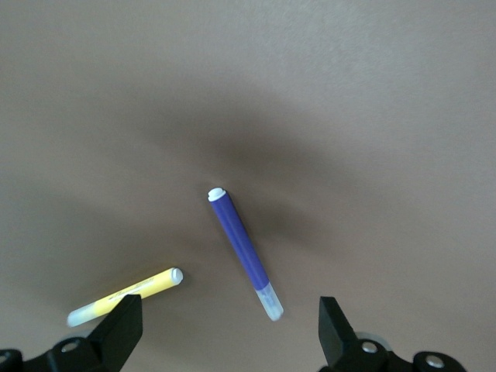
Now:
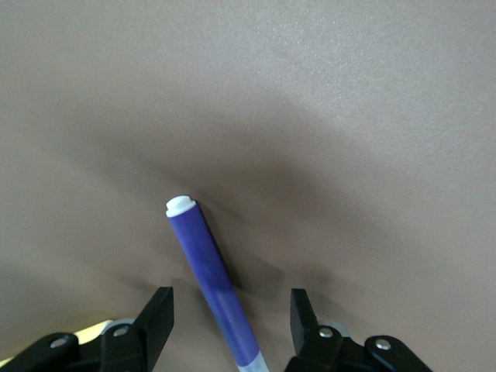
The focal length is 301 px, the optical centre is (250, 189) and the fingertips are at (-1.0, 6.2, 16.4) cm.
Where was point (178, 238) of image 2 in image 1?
[217, 214]
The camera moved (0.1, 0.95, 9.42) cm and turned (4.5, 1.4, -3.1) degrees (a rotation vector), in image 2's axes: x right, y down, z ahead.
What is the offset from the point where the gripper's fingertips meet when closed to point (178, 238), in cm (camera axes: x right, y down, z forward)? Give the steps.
Match in image 1: (217, 214)
Lens distortion: small
With the camera's turn undone = (217, 214) rotated by (-4.5, -1.4, 3.1) degrees = (207, 236)
Parallax in x = 207 − 178 = 29 px
Pixels from centre = 207 − 250 = -43 px
Depth = (focal length × move right − pixels from centre × move ahead) / parallax = (301 × 0.1 − (-43) × 9.42) / 29 = (30.1 − (-405.06)) / 29 = 435.16 / 29 = 15.0 cm
Right of the camera = (x − centre x) × depth / focal length = (178 − 250) × 15.0 / 301 = -3.6 cm
Down from the camera = (y − centre y) × depth / focal length = (238 − 189) × 15.0 / 301 = 2.4 cm
From the fingertips = (right, down, depth) − fingertips = (-3.6, 2.4, 15.0) − (-1.0, 6.2, 16.4) = (-2.6, -3.8, -1.4) cm
Between the fingers? no
